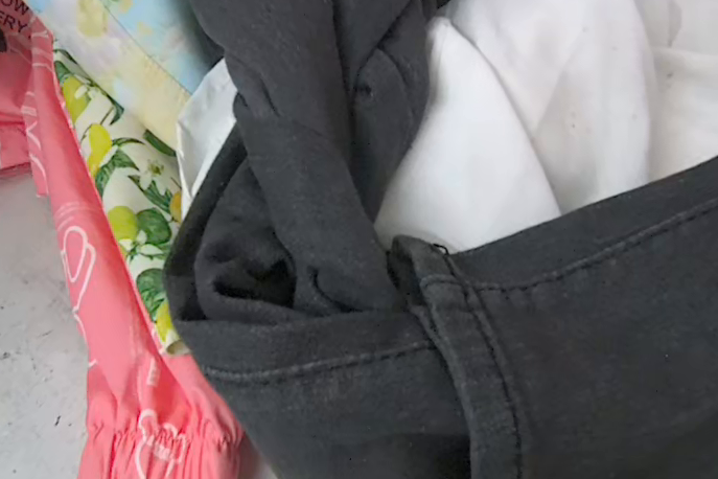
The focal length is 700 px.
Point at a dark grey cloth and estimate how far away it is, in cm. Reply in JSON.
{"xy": [574, 367], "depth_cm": 21.7}
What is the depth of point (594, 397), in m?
0.211
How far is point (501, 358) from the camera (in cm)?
20.7
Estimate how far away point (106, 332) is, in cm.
31.2
